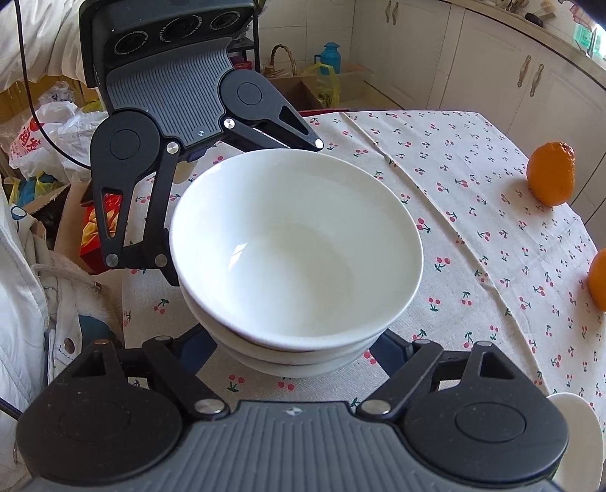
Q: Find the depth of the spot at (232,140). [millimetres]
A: ~164 millimetres.
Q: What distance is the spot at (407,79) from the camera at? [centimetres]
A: ~116 centimetres.
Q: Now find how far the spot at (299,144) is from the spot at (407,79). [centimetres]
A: ~141 centimetres.
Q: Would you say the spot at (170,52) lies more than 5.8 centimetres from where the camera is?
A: Yes.
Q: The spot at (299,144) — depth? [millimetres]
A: ~186 millimetres.
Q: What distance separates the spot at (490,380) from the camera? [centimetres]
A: ~6 centimetres.
